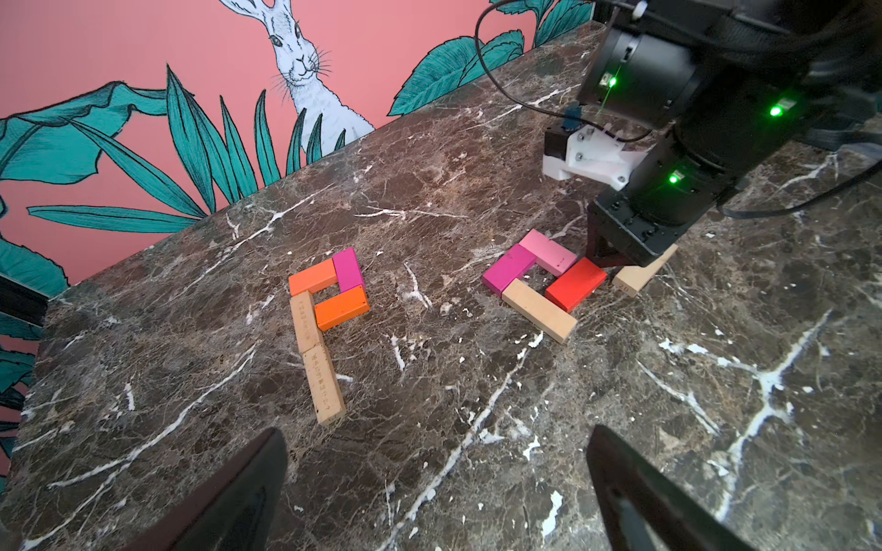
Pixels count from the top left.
[INFO] axial distance tip to the loose tan brick at (632, 278) (inches): 8.7
[INFO] the loose tan brick at (632, 278) lateral offset (inches; positive means right): +8.2
